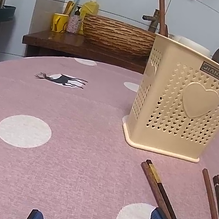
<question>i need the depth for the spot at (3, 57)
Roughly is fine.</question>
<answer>0.90m.</answer>
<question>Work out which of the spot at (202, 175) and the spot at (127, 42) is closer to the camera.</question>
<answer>The spot at (202, 175).</answer>
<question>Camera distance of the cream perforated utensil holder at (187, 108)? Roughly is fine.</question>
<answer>0.26m.</answer>
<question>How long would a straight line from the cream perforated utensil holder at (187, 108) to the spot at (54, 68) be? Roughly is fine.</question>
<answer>0.33m.</answer>
